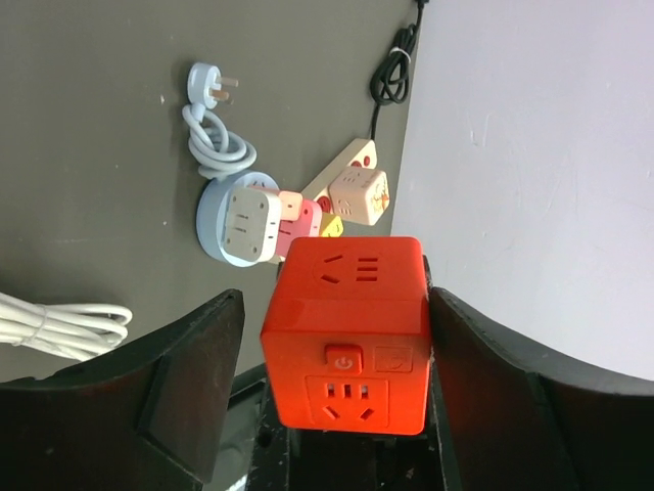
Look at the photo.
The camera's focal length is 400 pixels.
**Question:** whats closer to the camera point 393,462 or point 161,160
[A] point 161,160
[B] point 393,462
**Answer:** [B] point 393,462

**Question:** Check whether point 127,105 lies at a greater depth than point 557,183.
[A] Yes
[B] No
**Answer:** [B] No

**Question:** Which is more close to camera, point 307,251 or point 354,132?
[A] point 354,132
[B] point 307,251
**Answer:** [B] point 307,251

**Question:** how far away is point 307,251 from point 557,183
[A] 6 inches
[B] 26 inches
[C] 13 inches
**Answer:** [B] 26 inches

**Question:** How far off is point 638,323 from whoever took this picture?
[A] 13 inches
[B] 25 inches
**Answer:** [B] 25 inches

